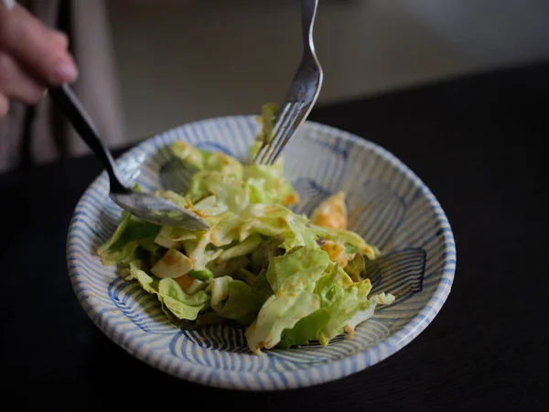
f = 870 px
<question>Report the depth value at the bowl rim.
A: 431 millimeters
B: 227 millimeters
C: 818 millimeters
D: 1552 millimeters</question>
<answer>A</answer>
<question>The spoon handle at (86, 131) is how far from the camera?
A: 514 millimeters
B: 270 millimeters</question>
<answer>A</answer>
<question>Could you tell me how far apart the spoon at (116, 187) and the salad at (251, 255) really are?
A: 92 millimeters
B: 30 millimeters
C: 18 millimeters
D: 53 millimeters</question>
<answer>A</answer>
<question>The spoon handle at (86, 131) to the green lettuce at (287, 296), how far?
A: 82 millimeters
B: 42 millimeters
C: 302 millimeters
D: 157 millimeters</question>
<answer>D</answer>
<question>Straight-line distance, the bowl rim at (251, 376) to pixel (72, 325)?
A: 146 millimeters
B: 72 millimeters</question>
<answer>A</answer>
